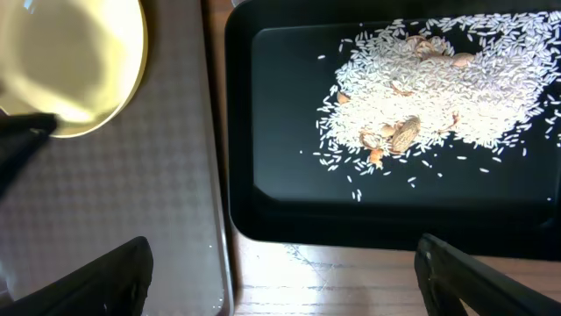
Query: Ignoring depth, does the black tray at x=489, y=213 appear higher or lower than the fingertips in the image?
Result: higher
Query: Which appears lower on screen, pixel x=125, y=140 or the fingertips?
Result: the fingertips
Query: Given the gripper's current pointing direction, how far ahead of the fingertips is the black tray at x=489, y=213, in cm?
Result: 12.2 centimetres
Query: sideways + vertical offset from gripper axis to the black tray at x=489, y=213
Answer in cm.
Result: right by 17.4 centimetres / down by 6.9 centimetres
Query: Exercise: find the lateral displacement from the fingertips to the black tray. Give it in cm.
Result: right by 17.4 centimetres
